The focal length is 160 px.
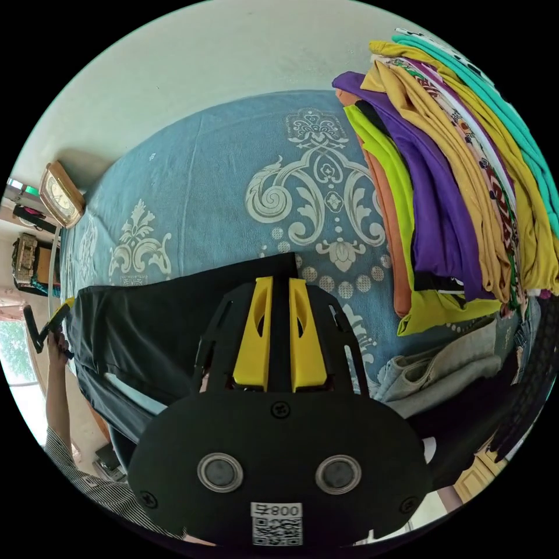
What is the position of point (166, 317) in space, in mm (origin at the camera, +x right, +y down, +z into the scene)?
(-174, 50, 210)

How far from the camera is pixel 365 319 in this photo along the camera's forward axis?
16.9 cm

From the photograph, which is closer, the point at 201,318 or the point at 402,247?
the point at 402,247

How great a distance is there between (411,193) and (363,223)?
0.231ft

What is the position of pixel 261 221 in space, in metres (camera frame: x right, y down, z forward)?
(-0.025, -0.078, 0.193)

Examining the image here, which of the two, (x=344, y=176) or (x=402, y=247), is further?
(x=344, y=176)

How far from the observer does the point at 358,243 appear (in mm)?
175

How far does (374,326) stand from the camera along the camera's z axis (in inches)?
6.58

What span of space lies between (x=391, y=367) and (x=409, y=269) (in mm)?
104

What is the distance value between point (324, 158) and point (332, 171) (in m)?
0.026

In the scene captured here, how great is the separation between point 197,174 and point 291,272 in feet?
0.740

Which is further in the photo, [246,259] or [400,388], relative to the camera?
[246,259]

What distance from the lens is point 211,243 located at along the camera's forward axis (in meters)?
0.203

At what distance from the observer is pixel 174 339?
8.10 inches

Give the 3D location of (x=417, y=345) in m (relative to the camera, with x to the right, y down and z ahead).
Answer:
(0.173, 0.077, 0.156)

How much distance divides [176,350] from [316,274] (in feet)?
0.749

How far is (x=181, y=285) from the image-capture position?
0.681ft

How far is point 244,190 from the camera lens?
19.9 cm

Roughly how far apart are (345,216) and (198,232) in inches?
7.70

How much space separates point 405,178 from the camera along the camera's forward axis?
0.364 feet

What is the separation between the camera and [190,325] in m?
0.203
